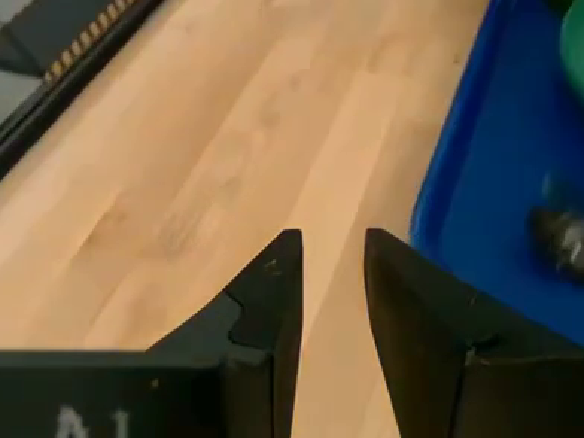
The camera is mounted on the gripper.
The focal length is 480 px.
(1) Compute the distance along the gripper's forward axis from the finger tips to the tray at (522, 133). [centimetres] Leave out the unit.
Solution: 27.5
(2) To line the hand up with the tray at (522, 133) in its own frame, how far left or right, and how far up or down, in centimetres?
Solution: right: 17.4, down: 4.4
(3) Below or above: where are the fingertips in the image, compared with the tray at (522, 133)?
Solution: below
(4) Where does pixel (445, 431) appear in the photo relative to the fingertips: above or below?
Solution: below
